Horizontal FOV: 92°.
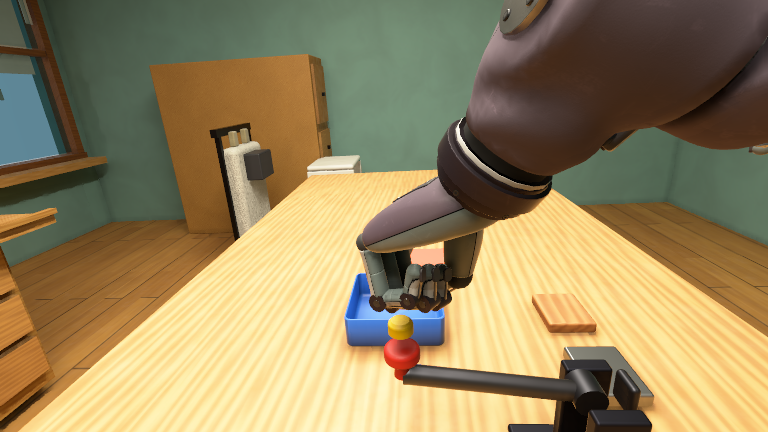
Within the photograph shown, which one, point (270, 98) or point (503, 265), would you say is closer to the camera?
point (503, 265)

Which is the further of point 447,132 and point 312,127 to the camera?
point 312,127

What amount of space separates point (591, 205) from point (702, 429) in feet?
11.626

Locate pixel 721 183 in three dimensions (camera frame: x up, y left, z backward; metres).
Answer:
(0.252, -2.615, -2.878)

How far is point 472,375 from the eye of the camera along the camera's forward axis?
12.84 inches

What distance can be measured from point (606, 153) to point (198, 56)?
3808 mm

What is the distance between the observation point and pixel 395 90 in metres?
3.337

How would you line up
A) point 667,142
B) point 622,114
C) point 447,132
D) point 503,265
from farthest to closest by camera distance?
point 667,142
point 503,265
point 447,132
point 622,114

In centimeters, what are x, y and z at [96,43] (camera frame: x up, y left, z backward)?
(156.6, 261.0, -337.2)

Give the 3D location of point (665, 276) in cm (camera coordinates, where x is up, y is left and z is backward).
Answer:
(-11.6, -53.9, -71.1)

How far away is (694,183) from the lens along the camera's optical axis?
3154 mm

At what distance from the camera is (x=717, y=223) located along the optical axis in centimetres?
292.9

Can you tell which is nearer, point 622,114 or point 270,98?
point 622,114

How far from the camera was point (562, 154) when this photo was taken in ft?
0.537

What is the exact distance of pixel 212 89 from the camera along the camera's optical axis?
2.988 m

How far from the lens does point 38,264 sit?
116.23 inches

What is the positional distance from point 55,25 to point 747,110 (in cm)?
476.1

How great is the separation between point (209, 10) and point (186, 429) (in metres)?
3.678

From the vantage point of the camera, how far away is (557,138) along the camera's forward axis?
156 millimetres

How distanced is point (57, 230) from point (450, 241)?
4.284 meters

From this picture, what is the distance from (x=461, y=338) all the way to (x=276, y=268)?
460 mm

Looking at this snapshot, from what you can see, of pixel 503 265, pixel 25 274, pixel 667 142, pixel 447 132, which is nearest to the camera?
pixel 447 132

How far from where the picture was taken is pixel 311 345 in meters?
0.577
